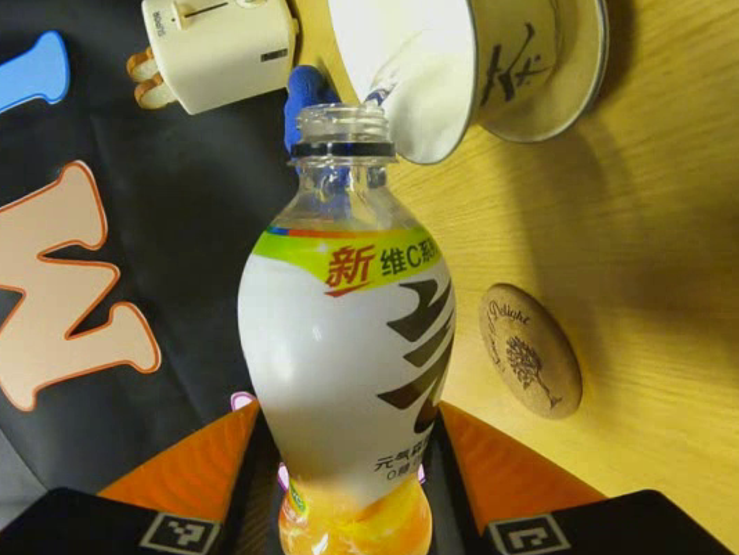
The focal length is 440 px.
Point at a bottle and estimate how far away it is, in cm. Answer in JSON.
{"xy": [346, 289], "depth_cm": 9.2}
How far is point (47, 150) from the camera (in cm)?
56.1
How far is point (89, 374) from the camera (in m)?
0.541
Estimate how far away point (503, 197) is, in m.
0.214
